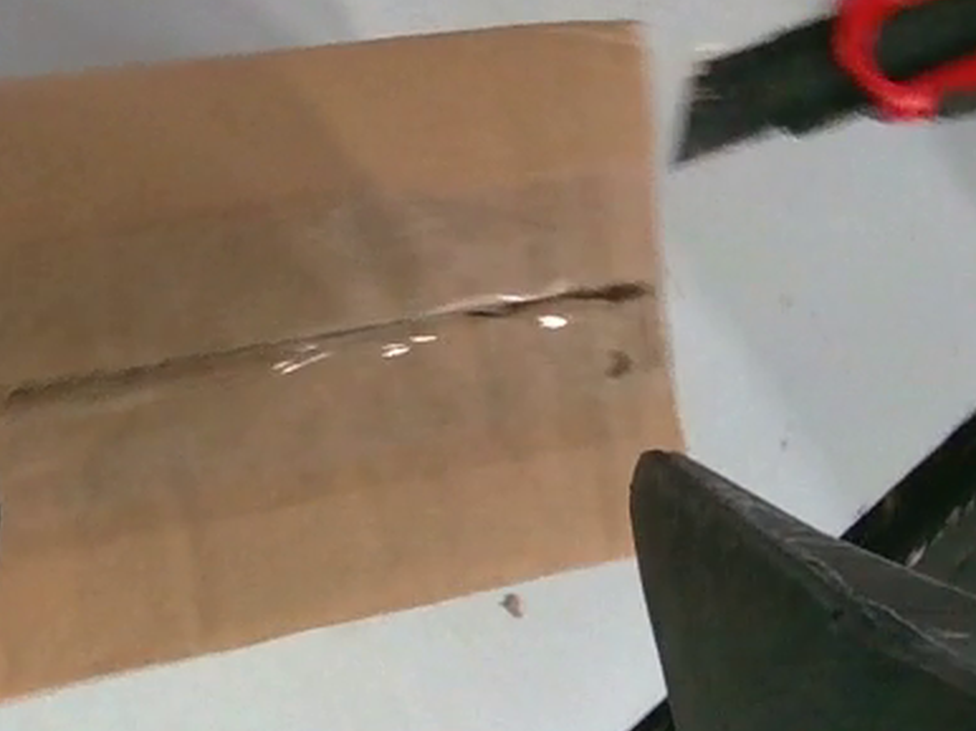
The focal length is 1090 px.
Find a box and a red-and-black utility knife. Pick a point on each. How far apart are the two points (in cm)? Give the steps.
Box: at (244, 287), depth ≈ 18.1 cm
Red-and-black utility knife: at (941, 34), depth ≈ 19.4 cm
Difference in the image plane ≈ 13.3 cm
Depth difference = 19.4 - 18.1 = 1.3 cm
Distance = √(difference in the image plane² + depth difference²) = √(13.3² + 1.3²) = 13.4 cm
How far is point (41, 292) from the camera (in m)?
0.17
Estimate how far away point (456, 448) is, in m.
0.19
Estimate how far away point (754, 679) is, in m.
0.11
